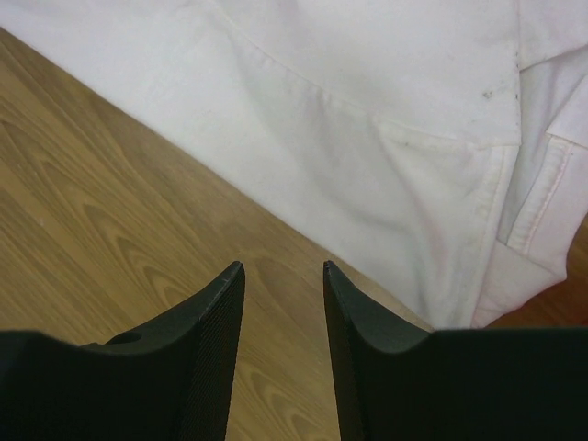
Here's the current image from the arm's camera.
Prompt: How far from the camera would you say the spot at pixel 366,246 is?
Response: ~204 mm

Prompt: How far does the camera sit from the spot at pixel 557,53?
Response: ~171 mm

Prompt: Is the spot at pixel 356,283 set back farther from the camera than the spot at pixel 486,132? True or false?
Response: true

Prompt: Please report the distance between the lens and the spot at pixel 309,395.
Response: ~247 mm

Prompt: From this vantage point, how far off is the spot at pixel 19,398?
Response: ~35 mm

Prompt: Please tell me the depth of the spot at pixel 279,373 as seen from the camera.
Response: ~249 mm

